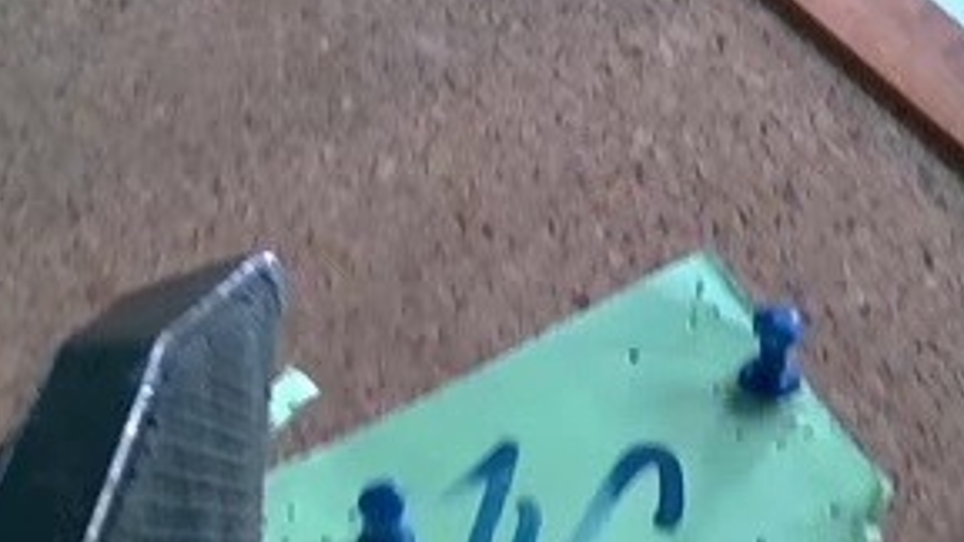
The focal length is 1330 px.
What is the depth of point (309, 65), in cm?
20.3
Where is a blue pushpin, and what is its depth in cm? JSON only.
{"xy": [768, 376], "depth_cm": 17.0}
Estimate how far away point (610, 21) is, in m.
0.21
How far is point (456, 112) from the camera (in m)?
0.20
